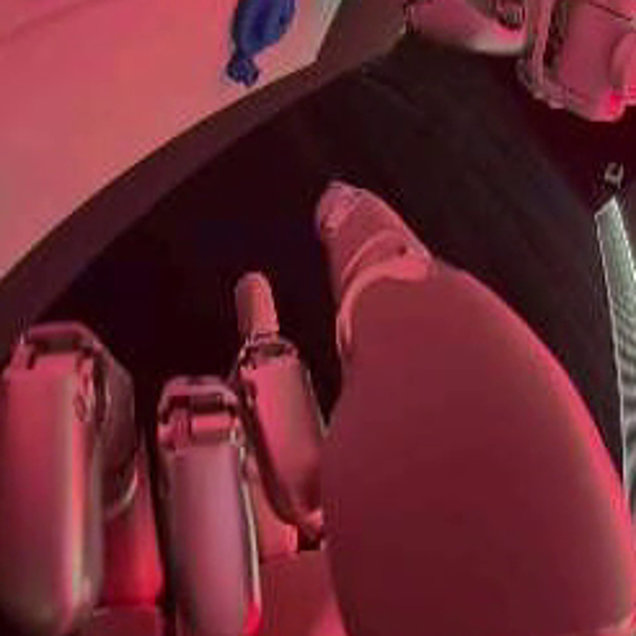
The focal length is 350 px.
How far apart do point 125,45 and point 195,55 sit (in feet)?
0.214

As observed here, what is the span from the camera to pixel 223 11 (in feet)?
0.647

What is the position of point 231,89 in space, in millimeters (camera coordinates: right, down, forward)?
(-77, -158, 275)

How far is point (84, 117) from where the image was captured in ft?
0.509

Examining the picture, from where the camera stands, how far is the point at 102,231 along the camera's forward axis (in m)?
0.245

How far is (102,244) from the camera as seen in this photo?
0.254 metres

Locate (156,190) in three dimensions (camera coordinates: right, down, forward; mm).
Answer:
(-144, -91, 286)

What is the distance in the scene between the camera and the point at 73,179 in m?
0.175

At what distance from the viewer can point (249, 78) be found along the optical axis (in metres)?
0.253

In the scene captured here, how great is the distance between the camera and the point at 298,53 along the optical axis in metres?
0.339

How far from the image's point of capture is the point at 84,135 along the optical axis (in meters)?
0.163

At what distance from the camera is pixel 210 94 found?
25.3 centimetres

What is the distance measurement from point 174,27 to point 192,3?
0.050ft

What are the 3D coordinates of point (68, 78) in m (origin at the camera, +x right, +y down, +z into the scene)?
(-0.121, -0.092, 0.130)
